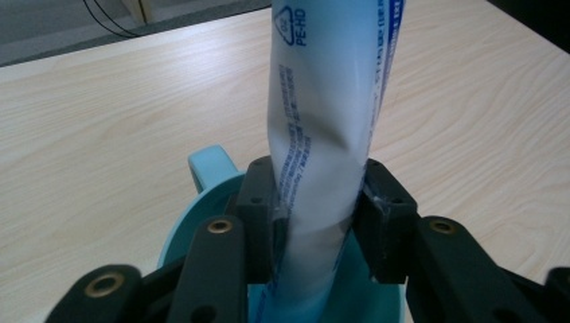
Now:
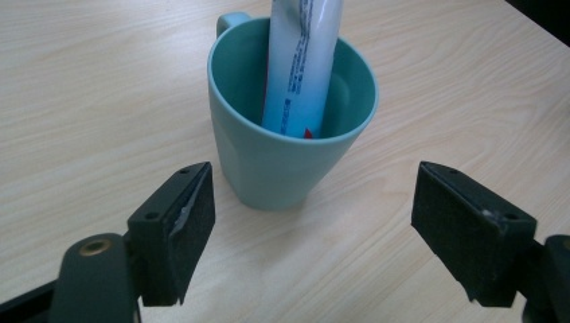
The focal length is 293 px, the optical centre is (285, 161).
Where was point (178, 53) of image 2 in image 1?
[162, 145]
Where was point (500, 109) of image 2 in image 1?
[550, 186]
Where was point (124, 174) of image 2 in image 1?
out of view
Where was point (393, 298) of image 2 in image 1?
out of view
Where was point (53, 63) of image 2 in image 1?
[15, 175]
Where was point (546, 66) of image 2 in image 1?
out of view
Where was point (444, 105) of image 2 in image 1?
[480, 188]
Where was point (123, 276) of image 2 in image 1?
on the gripper
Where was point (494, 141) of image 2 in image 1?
[547, 235]
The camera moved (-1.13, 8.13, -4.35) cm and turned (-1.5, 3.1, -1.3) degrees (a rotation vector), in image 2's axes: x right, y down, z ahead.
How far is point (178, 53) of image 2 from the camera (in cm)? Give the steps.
Match in image 1: (162, 145)
Lens distortion: small
Corrected for the turn = (162, 145) rotated by (1.5, -3.1, 1.3) degrees = (143, 134)
Parallax in y = 134 - 53 = 81 px
Pixels from centre = 134 - 161 = -27 px
Depth = (focal length * move down - pixels from centre * move ahead) / parallax = (293 * 8.13 - (-27) * (-4.35)) / 81 = (2382.09 - 117.45) / 81 = 2264.64 / 81 = 28.0 cm
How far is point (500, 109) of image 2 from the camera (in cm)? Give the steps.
Match in image 1: (550, 186)
Lens distortion: small
Corrected for the turn = (550, 186) rotated by (1.5, -3.1, 1.3) degrees = (521, 183)
Parallax in y = 183 - 109 = 74 px
Pixels from centre = 183 - 161 = 22 px
Depth = (focal length * move down - pixels from centre * move ahead) / parallax = (293 * 8.13 - 22 * (-4.35)) / 74 = (2382.09 - (-95.7)) / 74 = 2477.79 / 74 = 33.5 cm
